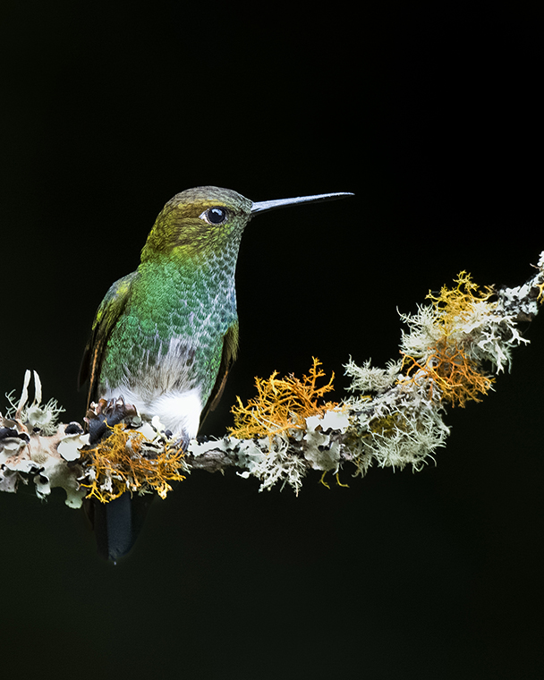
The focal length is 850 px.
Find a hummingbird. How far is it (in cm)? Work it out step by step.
Pixel: (173, 326)
Edge pixels: (97, 540), (224, 189)
Size in pixels = √((224 - 97)² + (540 - 189)²) = 373 px
True size ≈ 7.3 cm
Distance = focal length · true size / size in pixels = 850 · 7.3 / 373 = 16.6 cm
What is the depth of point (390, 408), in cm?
15.3
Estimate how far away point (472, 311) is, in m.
0.150
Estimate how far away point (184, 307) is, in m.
0.165
